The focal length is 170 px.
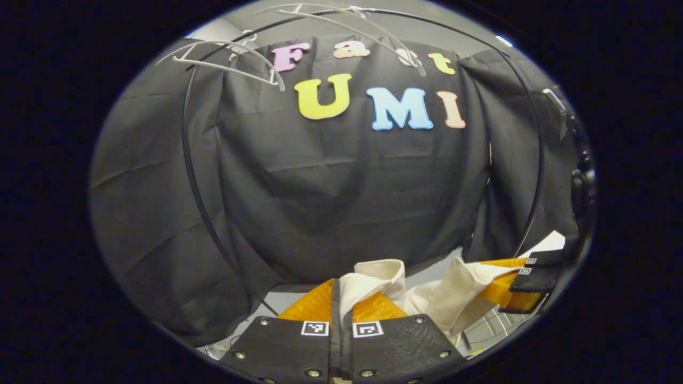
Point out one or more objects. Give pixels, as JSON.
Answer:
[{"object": "black cloth wall", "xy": [341, 186]}, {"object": "garment", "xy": [373, 274]}, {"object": "thin black rail", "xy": [192, 176]}]

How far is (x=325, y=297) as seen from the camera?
97mm

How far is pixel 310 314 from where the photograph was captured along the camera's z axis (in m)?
0.075

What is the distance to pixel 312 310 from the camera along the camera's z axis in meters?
0.079

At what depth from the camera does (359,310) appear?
8.2cm

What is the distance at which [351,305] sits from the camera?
0.085 meters
